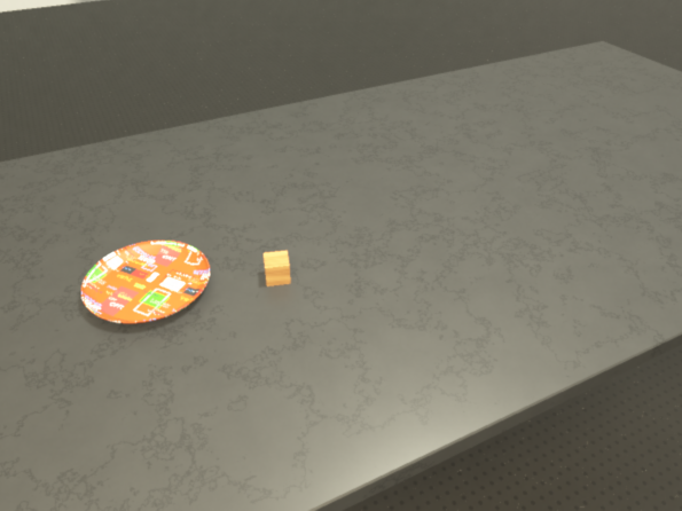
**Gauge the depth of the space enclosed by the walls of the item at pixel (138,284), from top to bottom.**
0.013 metres

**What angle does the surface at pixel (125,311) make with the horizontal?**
0°

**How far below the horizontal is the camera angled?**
39°

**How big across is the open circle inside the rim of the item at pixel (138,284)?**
0.171 metres

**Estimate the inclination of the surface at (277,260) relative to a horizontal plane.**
1°

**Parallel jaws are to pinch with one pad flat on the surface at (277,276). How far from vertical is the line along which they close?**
90°

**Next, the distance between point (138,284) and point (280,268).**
0.204 metres

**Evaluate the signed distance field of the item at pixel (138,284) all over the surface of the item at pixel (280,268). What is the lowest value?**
0.078 metres

